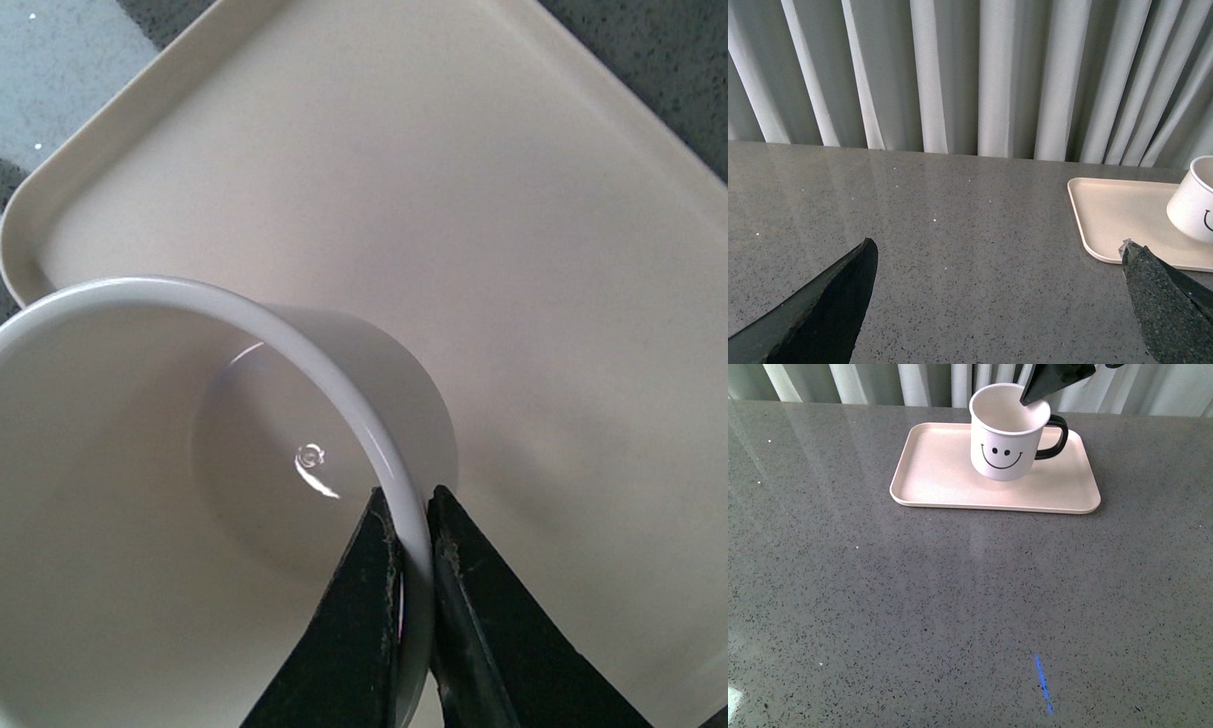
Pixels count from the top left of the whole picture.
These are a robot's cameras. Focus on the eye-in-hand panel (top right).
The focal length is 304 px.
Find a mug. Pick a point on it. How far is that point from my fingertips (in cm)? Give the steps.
Where the fingertips would meet: at (996, 250), depth ≈ 10.2 cm
Mug: at (1194, 200), depth ≈ 38.2 cm
Forward = object depth - fingertip depth = 38.2 - 10.2 = 28.0 cm
Right of the fingertips ≈ 27.7 cm
Down from the fingertips ≈ -0.4 cm
Distance = sqrt(forward^2 + right^2 + down^2) = sqrt(28.0^2 + 27.7^2 + (-0.4)^2) = 39.4 cm
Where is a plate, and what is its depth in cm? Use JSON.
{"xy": [1107, 216], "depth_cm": 50.6}
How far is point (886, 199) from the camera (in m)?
0.547
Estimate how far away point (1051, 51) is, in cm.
55.8
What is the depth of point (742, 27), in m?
0.594
